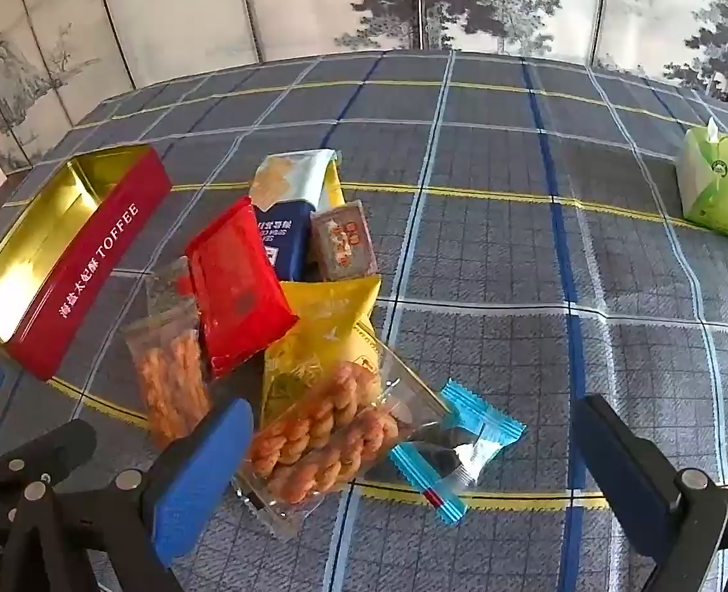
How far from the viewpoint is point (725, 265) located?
20.8 cm

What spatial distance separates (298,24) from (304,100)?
702 mm

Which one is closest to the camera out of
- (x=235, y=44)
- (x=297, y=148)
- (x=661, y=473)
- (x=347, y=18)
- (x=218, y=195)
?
(x=661, y=473)

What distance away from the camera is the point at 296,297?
219 mm

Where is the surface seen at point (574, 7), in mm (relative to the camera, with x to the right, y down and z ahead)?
(522, -755, 696)

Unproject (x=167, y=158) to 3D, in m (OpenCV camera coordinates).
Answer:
(-0.237, -0.157, 0.399)

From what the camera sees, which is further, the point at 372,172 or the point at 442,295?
the point at 372,172

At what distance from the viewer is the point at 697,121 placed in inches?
13.54

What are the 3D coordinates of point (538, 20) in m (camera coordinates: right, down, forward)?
(0.434, -0.721, 0.754)

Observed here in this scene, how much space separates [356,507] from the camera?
0.545 ft

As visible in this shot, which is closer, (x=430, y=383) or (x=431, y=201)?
(x=430, y=383)

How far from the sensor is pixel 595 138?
1.051 feet

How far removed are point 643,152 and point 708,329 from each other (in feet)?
0.71

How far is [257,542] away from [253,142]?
0.36 metres

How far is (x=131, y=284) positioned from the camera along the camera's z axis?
27.9 centimetres

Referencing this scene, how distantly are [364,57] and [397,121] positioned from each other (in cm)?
23.1

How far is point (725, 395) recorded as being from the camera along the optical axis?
153 millimetres

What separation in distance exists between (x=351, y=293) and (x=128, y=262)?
8.61 inches

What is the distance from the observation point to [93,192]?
387mm

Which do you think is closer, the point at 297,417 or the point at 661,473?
the point at 661,473

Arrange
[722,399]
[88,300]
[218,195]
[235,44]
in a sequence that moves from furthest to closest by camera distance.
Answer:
[235,44], [218,195], [88,300], [722,399]

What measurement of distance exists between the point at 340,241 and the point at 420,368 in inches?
3.48

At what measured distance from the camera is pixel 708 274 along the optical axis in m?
0.21
